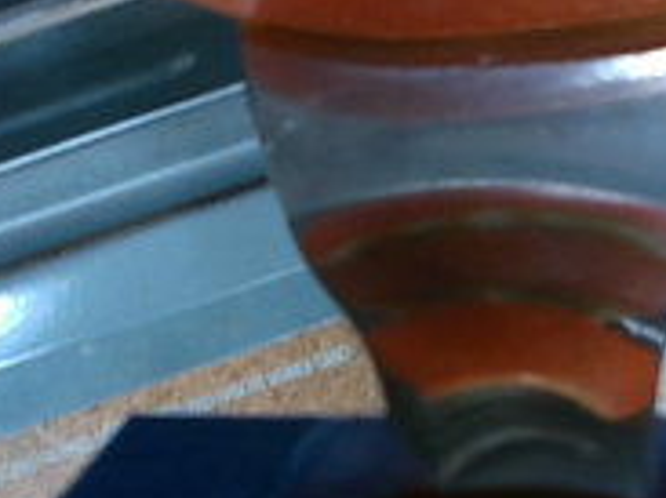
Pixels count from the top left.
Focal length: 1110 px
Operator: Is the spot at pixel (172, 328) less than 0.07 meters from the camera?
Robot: no
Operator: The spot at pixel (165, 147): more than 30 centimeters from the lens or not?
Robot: no
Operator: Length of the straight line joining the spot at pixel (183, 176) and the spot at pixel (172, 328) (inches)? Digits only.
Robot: 1
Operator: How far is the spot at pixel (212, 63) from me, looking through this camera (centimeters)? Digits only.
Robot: 16
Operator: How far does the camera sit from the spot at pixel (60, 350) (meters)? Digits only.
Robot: 0.17
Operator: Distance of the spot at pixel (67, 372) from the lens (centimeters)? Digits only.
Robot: 17
